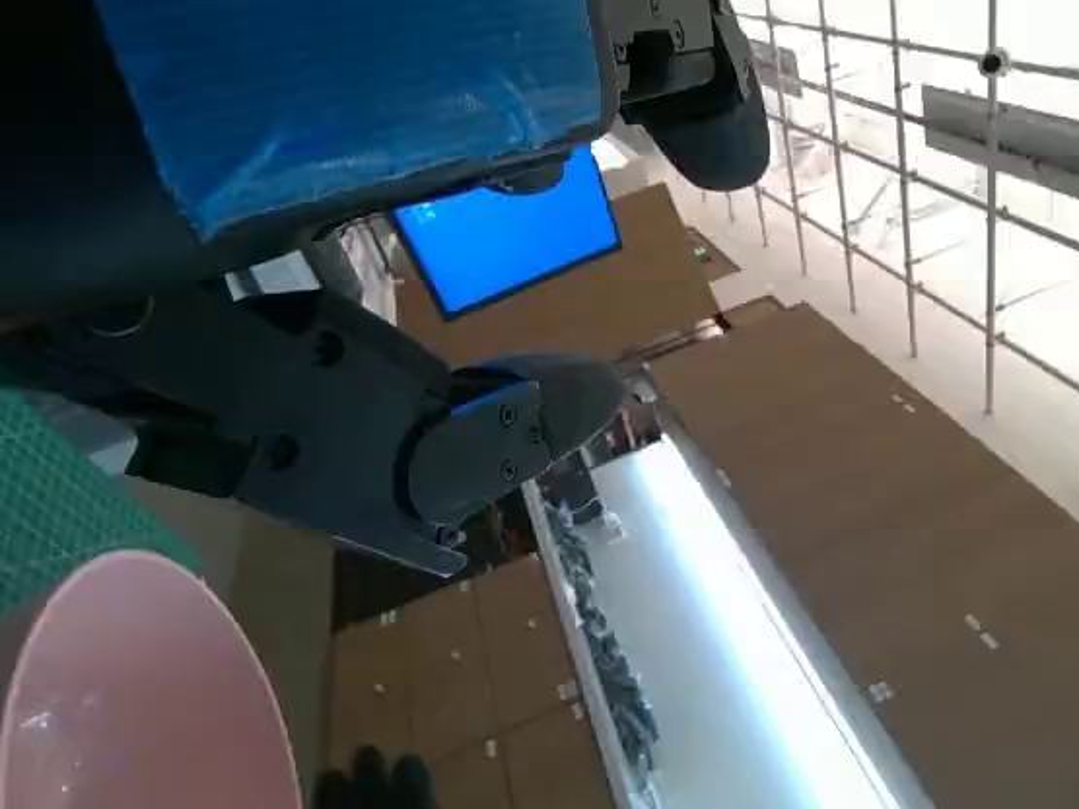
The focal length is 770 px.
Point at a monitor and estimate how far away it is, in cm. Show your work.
Location: (481, 244)
Edge pixels: (419, 266), (603, 188)
Apparent span = √((603 − 419)² + (266 − 188)²) = 200 px
Physical span ≈ 36.3 cm
Depth = focal length × physical span / apparent span = 770 × 36.3 / 200 = 139.8 cm
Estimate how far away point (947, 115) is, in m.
3.462
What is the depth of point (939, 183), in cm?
365.3
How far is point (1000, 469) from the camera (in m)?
2.826
